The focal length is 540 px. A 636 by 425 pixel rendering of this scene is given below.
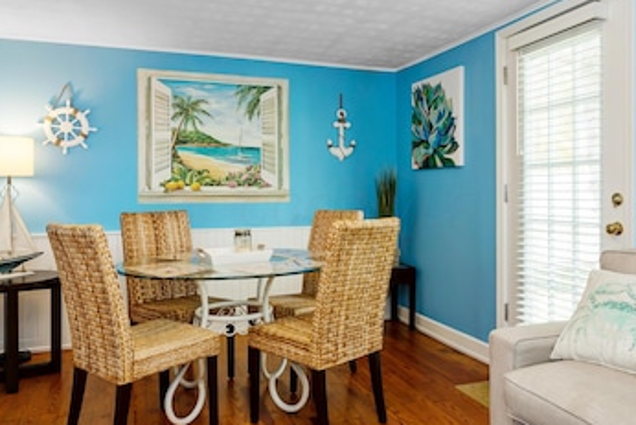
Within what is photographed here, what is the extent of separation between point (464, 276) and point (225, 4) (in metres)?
2.49

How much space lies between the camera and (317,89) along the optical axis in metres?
4.79

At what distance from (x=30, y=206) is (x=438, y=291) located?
10.4 feet

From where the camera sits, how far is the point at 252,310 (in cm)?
395

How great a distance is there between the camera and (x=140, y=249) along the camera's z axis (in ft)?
11.9

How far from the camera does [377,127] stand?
4.98 metres

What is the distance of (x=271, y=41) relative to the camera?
4110 mm

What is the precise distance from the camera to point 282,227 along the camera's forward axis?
473 centimetres

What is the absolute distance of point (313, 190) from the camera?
4819 mm

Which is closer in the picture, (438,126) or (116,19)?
(116,19)

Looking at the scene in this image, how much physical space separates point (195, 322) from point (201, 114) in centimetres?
197

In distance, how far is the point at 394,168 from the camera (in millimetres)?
4984

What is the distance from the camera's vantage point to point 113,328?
7.62 ft

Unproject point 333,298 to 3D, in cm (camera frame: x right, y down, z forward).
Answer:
(8, 39, 245)

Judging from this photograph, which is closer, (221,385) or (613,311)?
(613,311)

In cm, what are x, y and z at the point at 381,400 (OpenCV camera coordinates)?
(33, 95, 272)

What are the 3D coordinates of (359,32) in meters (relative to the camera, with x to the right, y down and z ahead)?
(0.31, -1.29, 3.83)

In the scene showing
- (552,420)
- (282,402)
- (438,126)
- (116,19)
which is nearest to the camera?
(552,420)

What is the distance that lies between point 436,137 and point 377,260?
2.04 metres

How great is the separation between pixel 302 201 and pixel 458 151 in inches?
58.3

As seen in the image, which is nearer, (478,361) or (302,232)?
(478,361)

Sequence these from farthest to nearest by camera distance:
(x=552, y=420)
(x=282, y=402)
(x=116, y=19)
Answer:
1. (x=116, y=19)
2. (x=282, y=402)
3. (x=552, y=420)

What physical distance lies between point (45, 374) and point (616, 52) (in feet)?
12.7
